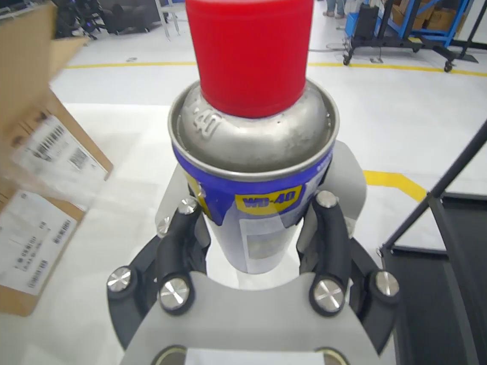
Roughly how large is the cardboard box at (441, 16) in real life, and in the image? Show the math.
Real size ≈ 25.8 cm
Edges: (436, 30), (445, 8)
Size in the image = √((445 − 436)² + (30 − 8)²) = 24 px
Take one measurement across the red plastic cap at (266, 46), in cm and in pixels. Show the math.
Real size ≈ 3.1 cm
Edges: (194, 46), (307, 46)
Size in the image = 307 − 194 = 113 px
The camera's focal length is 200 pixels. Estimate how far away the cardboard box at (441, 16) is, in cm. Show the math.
Distance from the camera = focal length × real size ÷ size in the image = 200 × 25.8 ÷ 24 = 215.0 cm
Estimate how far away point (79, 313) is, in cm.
21.5
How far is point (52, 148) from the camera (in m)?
0.253
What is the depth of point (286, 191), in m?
0.071
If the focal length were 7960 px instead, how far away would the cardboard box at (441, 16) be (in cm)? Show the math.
Distance from the camera = focal length × real size ÷ size in the image = 7960 × 25.8 ÷ 24 = 8557.0 cm
